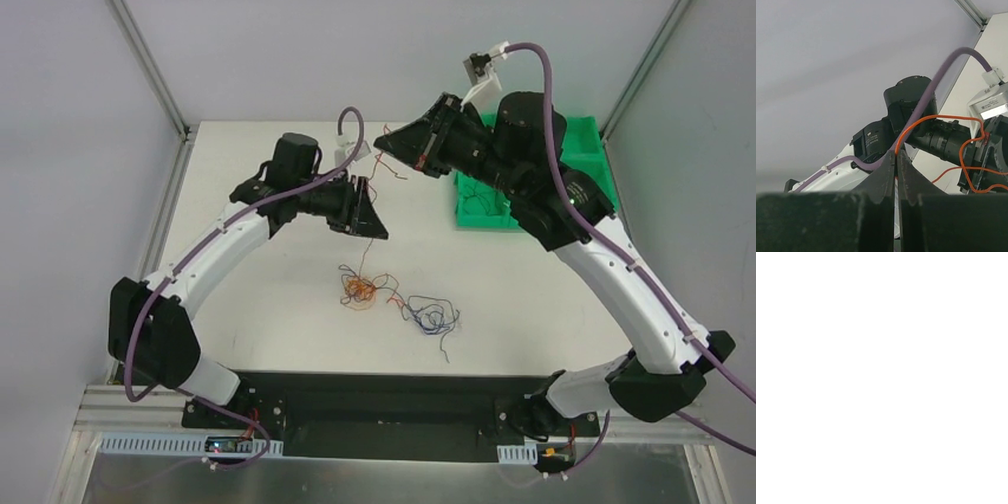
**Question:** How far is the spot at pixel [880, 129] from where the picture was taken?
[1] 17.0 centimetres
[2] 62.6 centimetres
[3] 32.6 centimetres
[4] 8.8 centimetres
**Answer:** 3

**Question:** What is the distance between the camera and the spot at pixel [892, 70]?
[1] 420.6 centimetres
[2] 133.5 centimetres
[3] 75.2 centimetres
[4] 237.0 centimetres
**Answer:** 3

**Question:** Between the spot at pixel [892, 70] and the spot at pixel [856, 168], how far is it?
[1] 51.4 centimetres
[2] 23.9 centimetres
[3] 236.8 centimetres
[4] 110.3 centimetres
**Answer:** 1

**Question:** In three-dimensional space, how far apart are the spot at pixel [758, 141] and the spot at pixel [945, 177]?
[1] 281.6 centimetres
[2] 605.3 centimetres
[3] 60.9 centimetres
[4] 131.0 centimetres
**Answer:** 3

